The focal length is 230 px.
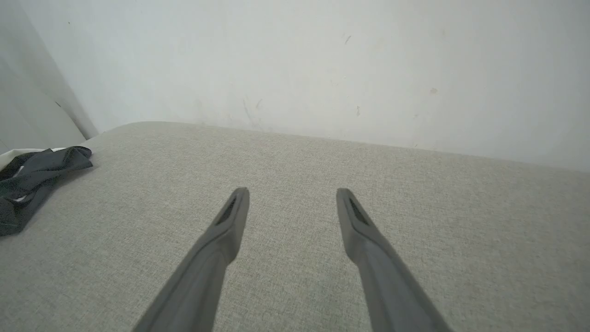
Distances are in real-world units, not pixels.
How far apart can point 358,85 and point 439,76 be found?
131 millimetres

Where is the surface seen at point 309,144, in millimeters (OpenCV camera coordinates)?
(25, -32, 341)

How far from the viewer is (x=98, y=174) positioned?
30.5cm

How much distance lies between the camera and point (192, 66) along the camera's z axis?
53.4cm

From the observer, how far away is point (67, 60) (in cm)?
69.5

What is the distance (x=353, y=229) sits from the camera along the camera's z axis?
8.3 cm

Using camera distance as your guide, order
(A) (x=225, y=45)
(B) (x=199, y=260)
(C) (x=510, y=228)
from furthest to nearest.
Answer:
(A) (x=225, y=45)
(C) (x=510, y=228)
(B) (x=199, y=260)

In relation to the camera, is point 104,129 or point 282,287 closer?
point 282,287

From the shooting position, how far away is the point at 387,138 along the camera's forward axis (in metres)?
0.47

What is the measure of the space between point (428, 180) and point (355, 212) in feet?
0.66

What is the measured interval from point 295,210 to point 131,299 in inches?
5.60

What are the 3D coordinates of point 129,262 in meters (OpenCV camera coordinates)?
(-0.134, 0.080, 0.183)

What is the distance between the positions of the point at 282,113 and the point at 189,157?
10.21 inches

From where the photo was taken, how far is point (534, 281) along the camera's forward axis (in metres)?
0.15

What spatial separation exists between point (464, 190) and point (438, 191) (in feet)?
0.10

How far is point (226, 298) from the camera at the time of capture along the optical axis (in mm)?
155

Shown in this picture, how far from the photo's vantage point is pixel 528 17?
285mm

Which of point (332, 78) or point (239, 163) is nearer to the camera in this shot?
point (239, 163)

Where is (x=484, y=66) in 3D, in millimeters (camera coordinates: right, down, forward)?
(294, -152, 338)

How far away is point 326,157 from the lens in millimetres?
300

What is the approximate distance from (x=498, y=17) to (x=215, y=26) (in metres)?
0.47

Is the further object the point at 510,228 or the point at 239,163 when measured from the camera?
the point at 239,163

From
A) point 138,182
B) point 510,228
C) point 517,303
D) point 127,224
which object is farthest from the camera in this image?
point 138,182
